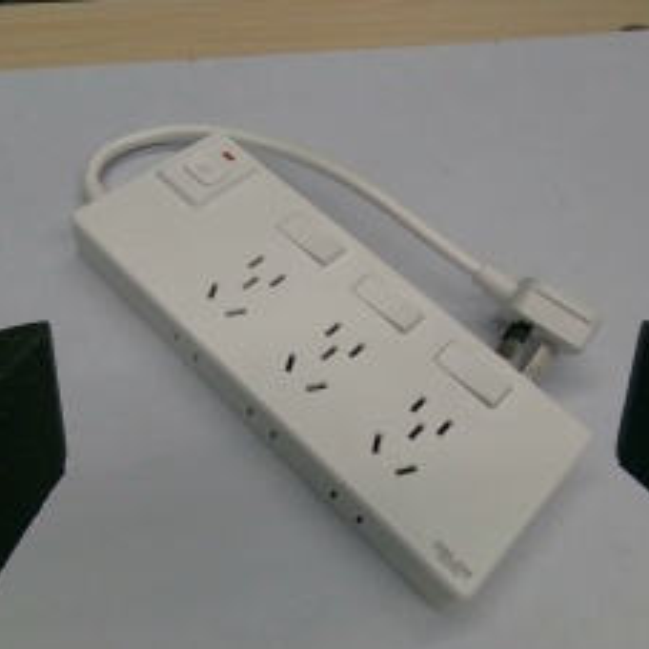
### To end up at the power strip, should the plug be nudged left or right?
left

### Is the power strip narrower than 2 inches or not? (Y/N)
N

